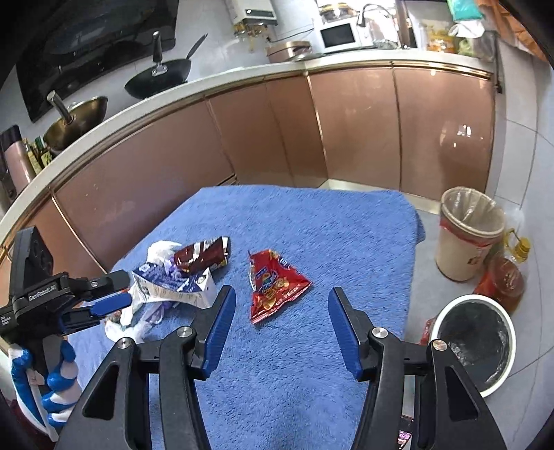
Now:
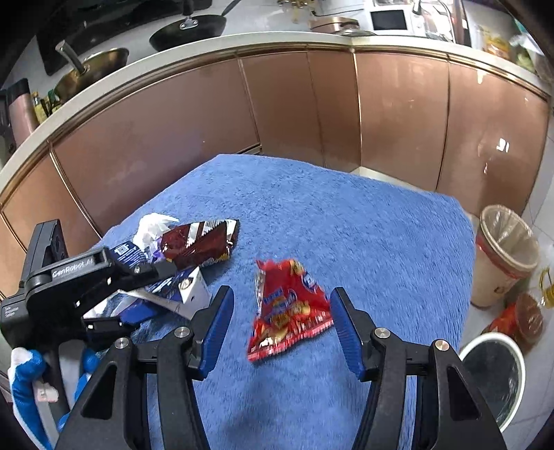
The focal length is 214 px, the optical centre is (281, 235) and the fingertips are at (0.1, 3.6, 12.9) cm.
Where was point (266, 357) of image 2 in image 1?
[264, 320]
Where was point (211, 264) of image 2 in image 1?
[215, 269]
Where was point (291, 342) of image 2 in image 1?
[279, 306]
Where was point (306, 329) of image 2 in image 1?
[288, 296]
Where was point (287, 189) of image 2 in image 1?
[262, 209]
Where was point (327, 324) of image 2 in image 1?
[302, 291]
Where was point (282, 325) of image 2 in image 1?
[271, 296]
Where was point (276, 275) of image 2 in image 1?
[261, 259]
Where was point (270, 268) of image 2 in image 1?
[256, 254]
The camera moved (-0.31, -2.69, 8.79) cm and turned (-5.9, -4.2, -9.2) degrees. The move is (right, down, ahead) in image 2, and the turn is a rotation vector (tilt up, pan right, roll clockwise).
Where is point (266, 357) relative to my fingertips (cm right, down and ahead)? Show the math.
Same point in image 1: (264, 320)
Lens distortion: too large to triangulate
Depth ≈ 15.5 cm
Right of the camera ≈ -1.3 cm
Down from the camera ≈ 10.0 cm
Offset = (right, down, depth) − fingertips = (-1.3, 10.0, 15.5) − (0.1, 3.6, 12.9) = (-1.4, 6.4, 2.6) cm
Would closing now pinch that exact spot? no
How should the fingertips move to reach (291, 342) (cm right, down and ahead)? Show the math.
Same point in image 1: (279, 306)
Lens distortion: too large to triangulate
Depth ≈ 15.1 cm
Right of the camera ≈ 0.8 cm
Down from the camera ≈ 8.3 cm
Offset = (right, down, depth) − fingertips = (0.8, 8.3, 15.1) − (0.1, 3.6, 12.9) = (0.7, 4.7, 2.2) cm
Would closing now pinch that exact spot? no
